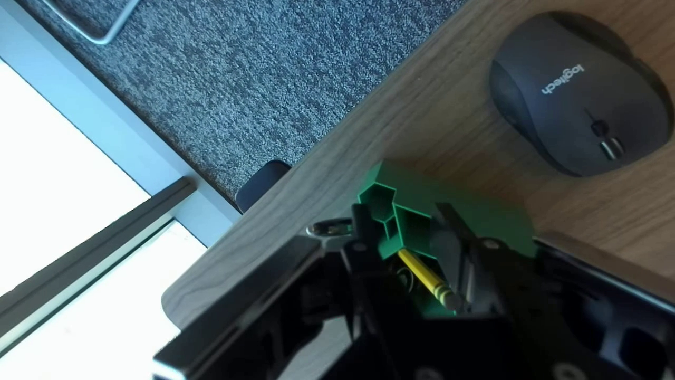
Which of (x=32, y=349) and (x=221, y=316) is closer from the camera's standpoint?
(x=221, y=316)

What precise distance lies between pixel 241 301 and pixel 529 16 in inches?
8.76

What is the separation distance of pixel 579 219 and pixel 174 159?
114.3cm

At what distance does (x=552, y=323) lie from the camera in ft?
0.276

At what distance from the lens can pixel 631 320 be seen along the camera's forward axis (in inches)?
3.73

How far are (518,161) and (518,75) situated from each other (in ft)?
0.216

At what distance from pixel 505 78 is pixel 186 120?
109.5 cm

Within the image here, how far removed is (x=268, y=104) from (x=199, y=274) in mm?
767

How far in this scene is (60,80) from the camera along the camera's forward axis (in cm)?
116.4

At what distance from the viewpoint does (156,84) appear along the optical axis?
113.3 cm

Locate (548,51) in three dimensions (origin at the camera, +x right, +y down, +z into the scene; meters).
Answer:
(0.110, -0.071, 0.201)

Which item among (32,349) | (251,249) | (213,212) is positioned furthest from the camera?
(213,212)

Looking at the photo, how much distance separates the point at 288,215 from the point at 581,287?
0.243 meters

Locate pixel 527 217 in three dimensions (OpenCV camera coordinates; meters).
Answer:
(0.127, 0.019, 0.256)

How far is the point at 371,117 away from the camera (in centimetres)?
27.1

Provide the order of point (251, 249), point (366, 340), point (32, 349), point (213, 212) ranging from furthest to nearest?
point (213, 212) > point (32, 349) > point (251, 249) > point (366, 340)

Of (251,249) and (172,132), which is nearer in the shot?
(251,249)

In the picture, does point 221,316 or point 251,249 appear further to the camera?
point 251,249

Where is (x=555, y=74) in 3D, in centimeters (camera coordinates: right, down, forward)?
(11.3, -5.9, 19.9)

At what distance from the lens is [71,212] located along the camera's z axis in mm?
1037

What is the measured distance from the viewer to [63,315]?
3.093 feet

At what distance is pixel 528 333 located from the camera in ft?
0.263

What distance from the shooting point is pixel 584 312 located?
103 mm
